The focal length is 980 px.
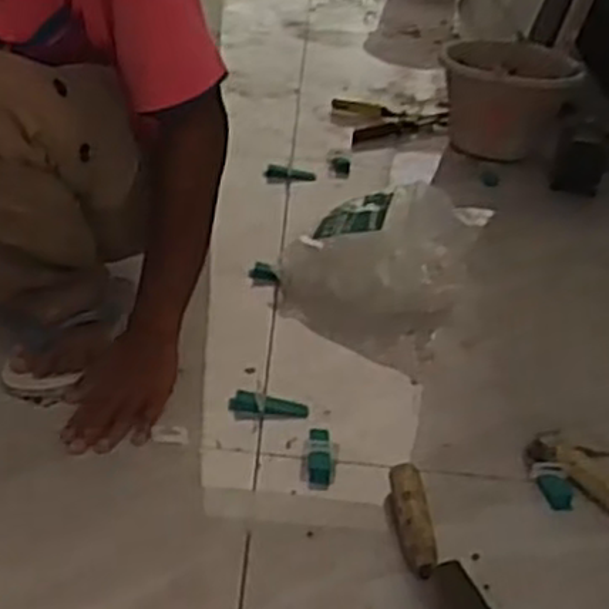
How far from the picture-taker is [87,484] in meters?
0.956

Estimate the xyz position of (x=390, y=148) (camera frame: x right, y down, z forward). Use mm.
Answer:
(157, -285, 1834)

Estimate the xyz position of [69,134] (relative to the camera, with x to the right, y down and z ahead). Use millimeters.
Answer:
(-221, -160, 921)

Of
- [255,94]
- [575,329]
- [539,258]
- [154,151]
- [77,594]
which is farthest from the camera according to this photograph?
[255,94]

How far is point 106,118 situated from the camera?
0.947m

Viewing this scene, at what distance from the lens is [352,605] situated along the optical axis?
86.2 centimetres

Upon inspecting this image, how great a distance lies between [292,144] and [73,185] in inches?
32.67

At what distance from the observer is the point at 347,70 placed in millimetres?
2123

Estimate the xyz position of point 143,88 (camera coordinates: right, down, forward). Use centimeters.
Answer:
(-15.3, -20.3, 93.0)

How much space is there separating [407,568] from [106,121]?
0.508 metres

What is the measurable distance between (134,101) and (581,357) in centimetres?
80.5

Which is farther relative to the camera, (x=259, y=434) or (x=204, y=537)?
(x=259, y=434)

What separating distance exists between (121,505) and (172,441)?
98mm

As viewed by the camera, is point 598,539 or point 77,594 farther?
point 598,539

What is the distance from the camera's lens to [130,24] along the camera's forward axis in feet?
2.971

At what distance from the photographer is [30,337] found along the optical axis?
1099 millimetres

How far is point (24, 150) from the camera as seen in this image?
0.856 metres

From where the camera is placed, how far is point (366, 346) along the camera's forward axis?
1.324m

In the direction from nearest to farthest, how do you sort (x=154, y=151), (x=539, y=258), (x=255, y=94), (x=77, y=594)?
(x=77, y=594) → (x=154, y=151) → (x=539, y=258) → (x=255, y=94)

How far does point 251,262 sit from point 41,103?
545 mm

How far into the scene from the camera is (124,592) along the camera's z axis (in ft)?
2.822

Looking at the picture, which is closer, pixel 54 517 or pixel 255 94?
pixel 54 517

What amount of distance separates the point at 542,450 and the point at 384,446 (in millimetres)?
164
